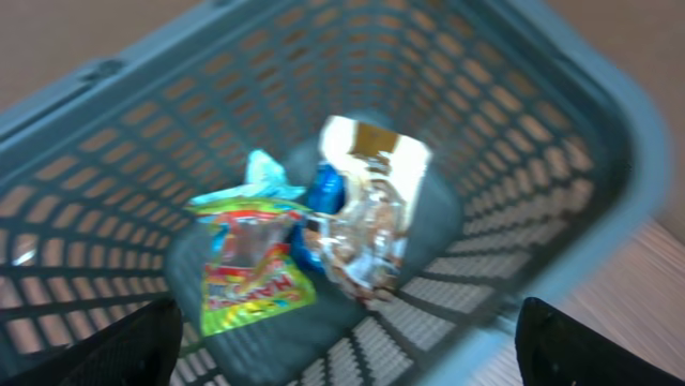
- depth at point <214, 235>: 45.0 cm.
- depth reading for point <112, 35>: 47.3 cm.
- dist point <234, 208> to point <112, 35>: 30.0 cm.
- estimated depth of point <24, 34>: 47.5 cm.
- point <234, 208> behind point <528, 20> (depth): 18.4 cm.
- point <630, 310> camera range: 45.4 cm.
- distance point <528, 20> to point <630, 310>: 42.4 cm.
